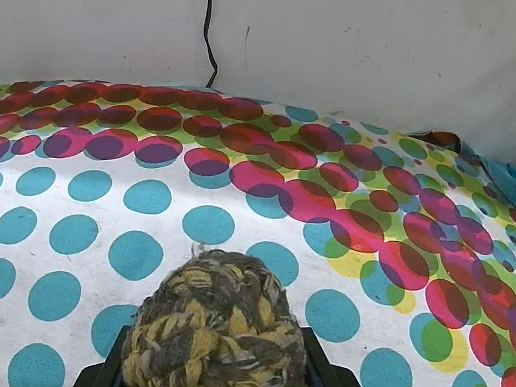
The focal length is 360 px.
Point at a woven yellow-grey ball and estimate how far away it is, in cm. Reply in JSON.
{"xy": [212, 354], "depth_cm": 7.7}
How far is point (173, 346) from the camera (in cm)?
8.0
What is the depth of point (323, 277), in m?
0.15
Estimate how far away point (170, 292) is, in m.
0.09
